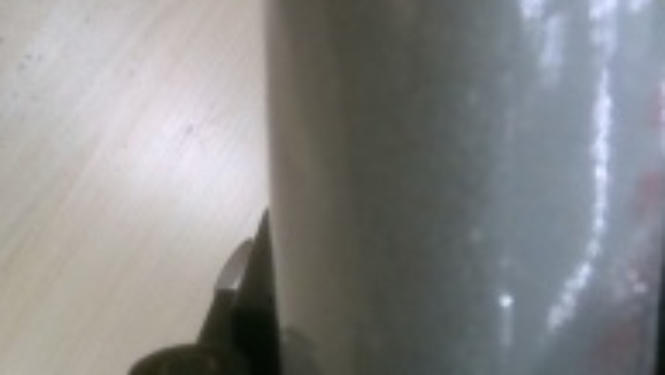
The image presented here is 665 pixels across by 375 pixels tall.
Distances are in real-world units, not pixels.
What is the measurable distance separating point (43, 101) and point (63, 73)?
0.035 feet

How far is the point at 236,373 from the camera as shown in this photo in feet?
0.24

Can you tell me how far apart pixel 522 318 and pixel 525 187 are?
0.01 metres

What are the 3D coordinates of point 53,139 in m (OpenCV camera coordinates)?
(-0.089, -0.015, 0.243)

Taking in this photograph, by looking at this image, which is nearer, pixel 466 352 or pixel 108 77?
pixel 466 352

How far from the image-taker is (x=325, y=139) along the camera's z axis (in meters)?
0.06

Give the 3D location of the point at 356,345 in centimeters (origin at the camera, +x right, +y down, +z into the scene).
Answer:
(0.2, 1.4, 6.5)

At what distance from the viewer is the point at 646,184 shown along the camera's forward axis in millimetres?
65

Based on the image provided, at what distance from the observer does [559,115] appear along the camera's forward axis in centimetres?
6.1

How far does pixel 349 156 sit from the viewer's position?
6.3cm

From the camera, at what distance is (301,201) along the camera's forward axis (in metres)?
0.07

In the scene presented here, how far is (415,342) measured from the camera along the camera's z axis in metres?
0.06

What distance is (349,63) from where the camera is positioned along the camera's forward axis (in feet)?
0.20

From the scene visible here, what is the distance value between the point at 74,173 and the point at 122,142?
2.1 cm

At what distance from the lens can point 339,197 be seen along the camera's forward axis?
64 millimetres

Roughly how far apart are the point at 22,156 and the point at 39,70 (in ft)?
0.09

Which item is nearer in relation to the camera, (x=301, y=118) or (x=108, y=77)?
(x=301, y=118)

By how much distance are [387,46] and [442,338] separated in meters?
0.03

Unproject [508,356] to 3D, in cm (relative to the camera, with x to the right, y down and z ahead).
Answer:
(1.5, 1.4, 6.3)

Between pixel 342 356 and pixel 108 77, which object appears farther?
pixel 108 77
